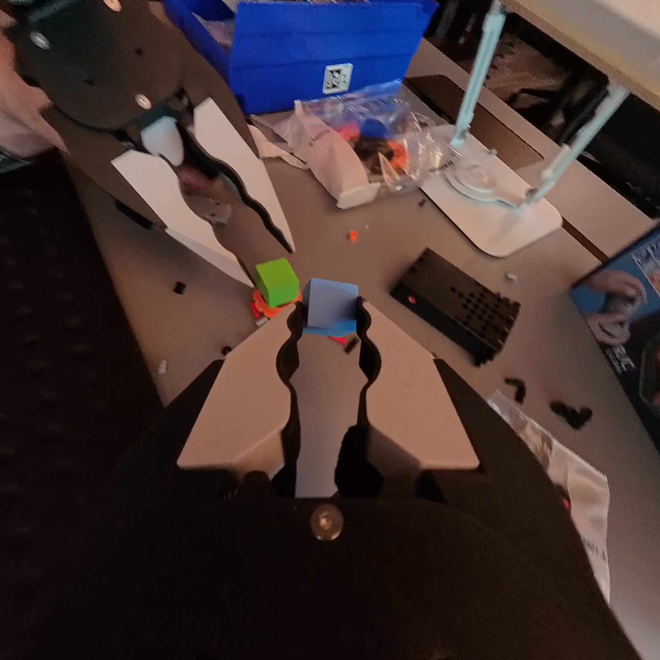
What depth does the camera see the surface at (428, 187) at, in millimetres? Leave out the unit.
351
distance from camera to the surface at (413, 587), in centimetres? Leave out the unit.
4.2
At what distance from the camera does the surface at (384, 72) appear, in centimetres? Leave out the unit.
40.3
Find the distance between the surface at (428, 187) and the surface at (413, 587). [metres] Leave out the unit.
0.396
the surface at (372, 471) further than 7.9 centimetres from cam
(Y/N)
Y
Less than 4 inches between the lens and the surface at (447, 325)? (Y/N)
N
